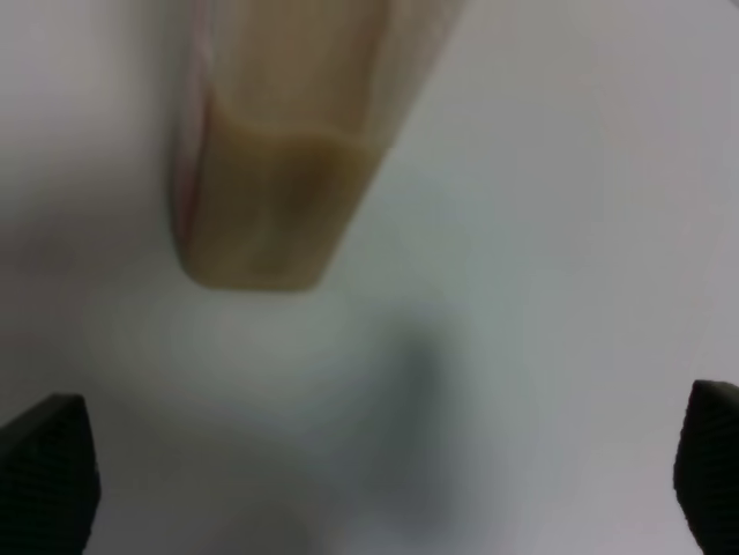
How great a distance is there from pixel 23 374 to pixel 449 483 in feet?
0.326

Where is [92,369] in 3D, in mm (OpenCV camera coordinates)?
(-61, 19, 155)

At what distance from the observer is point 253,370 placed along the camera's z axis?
16.7 cm

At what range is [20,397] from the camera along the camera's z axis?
147 millimetres

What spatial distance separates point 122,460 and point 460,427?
0.081 metres

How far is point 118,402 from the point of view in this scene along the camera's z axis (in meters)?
0.153

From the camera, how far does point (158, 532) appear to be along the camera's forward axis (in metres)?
0.143

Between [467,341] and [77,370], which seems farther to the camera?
[467,341]

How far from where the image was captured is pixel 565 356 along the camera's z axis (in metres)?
0.201

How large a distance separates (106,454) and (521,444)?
0.101 meters

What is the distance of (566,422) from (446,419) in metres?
0.036

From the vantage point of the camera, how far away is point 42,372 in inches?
5.94

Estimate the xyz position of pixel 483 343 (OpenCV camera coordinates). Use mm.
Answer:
(32, 17, 194)

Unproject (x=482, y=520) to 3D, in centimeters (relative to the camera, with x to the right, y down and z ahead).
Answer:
(2.7, 5.7, 16.7)

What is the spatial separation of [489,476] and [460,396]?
2.1 cm

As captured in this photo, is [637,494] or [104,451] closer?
[104,451]

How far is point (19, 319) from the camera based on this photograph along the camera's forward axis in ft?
0.507

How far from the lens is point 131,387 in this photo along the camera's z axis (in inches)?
6.13

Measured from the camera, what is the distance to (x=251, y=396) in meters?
0.164
